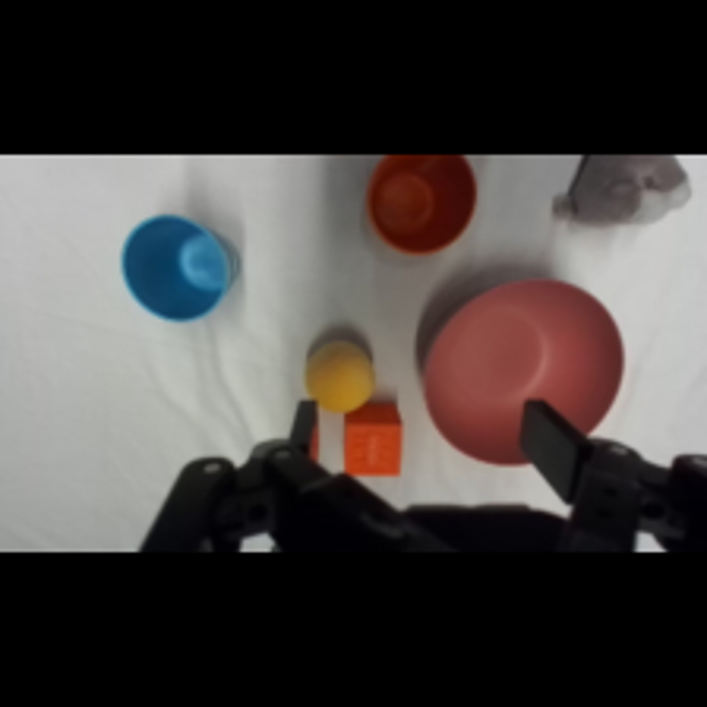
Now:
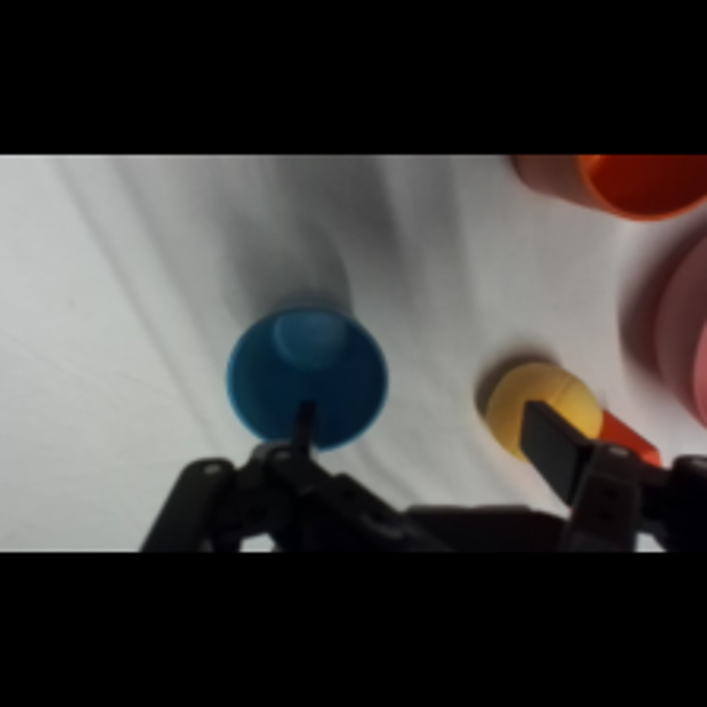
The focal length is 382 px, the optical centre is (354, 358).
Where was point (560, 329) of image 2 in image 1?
[375, 328]
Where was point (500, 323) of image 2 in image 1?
[337, 308]
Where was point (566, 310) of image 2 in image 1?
[382, 316]
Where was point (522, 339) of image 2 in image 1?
[349, 325]
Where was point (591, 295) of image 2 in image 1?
[400, 311]
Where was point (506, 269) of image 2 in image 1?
[349, 272]
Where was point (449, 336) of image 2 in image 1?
[301, 303]
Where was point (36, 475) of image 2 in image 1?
out of view
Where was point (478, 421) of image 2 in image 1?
[305, 375]
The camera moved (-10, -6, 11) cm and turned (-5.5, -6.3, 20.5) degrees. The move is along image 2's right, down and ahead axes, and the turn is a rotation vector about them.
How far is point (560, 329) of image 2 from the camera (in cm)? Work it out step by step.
In image 1: (375, 328)
Lens distortion: small
With the camera's turn undone = (375, 328) rotated by (5.5, 6.3, -20.5) degrees = (398, 278)
Disparity in x = 398 − 560 = -162 px
Pixels from centre = 398 − 354 = 44 px
Depth = (focal length × move right − pixels from centre × move ahead) / disparity = (382 × (-10) − 44 × 11) / (-162) = (-3820 − 484) / (-162) = -4304 / (-162) = 26.6 cm
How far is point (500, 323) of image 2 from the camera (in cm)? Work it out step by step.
In image 1: (337, 308)
Lens distortion: small
With the camera's turn undone = (337, 308) rotated by (5.5, 6.3, -20.5) degrees = (355, 273)
Disparity in x = 355 − 500 = -145 px
Pixels from centre = 355 − 354 = 1 px
Depth = (focal length × move right − pixels from centre × move ahead) / disparity = (382 × (-10) − 1 × 11) / (-145) = (-3820 − 11) / (-145) = -3831 / (-145) = 26.4 cm
